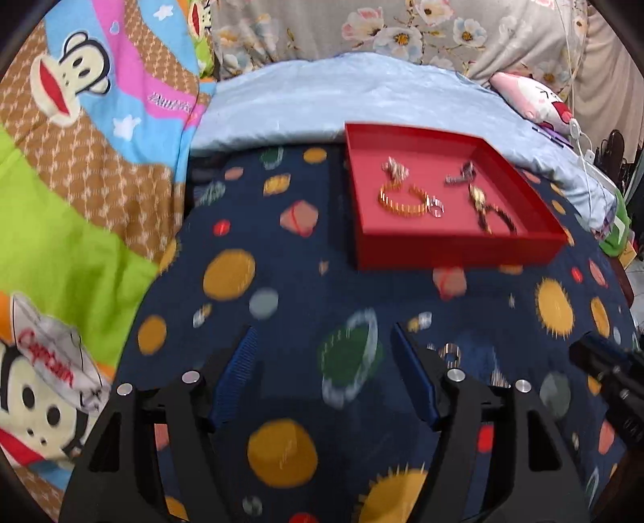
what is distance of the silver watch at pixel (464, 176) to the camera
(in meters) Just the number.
0.297
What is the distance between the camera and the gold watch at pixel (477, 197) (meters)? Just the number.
0.263
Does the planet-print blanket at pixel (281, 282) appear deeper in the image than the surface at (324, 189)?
No.
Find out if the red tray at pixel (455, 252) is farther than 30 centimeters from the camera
No.
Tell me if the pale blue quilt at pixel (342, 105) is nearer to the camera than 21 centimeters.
No.
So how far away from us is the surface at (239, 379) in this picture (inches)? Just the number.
3.5
